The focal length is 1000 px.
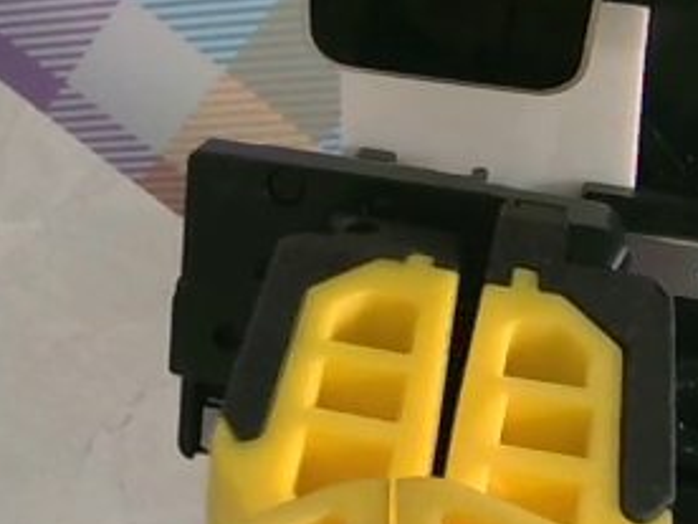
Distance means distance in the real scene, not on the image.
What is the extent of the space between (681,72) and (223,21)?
0.52 metres

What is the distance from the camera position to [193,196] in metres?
0.16

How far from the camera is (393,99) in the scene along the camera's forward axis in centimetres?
16.8

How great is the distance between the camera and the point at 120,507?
50.1 cm

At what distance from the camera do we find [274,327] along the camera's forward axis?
13.0 centimetres

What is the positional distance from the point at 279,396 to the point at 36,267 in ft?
1.58

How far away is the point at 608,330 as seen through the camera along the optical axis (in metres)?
0.13

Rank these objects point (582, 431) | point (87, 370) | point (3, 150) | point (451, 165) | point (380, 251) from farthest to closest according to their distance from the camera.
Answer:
point (3, 150) > point (87, 370) > point (451, 165) > point (380, 251) > point (582, 431)

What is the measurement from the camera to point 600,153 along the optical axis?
0.17m

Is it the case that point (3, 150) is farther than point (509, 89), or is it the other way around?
point (3, 150)

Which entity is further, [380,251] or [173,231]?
[173,231]

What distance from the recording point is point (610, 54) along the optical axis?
0.514 feet

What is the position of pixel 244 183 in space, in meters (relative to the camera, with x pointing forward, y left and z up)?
(0.160, 0.017, 0.013)

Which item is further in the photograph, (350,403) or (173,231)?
(173,231)

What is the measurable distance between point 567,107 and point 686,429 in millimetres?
57

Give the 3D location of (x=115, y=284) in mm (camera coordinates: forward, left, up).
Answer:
(604, 139, -13)

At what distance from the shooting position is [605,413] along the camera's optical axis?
121mm

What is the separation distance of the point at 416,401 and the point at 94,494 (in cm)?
41.0

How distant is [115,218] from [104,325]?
0.09m

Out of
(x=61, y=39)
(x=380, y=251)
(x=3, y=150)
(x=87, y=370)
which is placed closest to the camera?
(x=380, y=251)

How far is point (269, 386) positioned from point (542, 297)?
39 mm

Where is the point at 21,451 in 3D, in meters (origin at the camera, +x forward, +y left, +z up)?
(0.487, 0.155, -0.089)

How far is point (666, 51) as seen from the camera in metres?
0.21
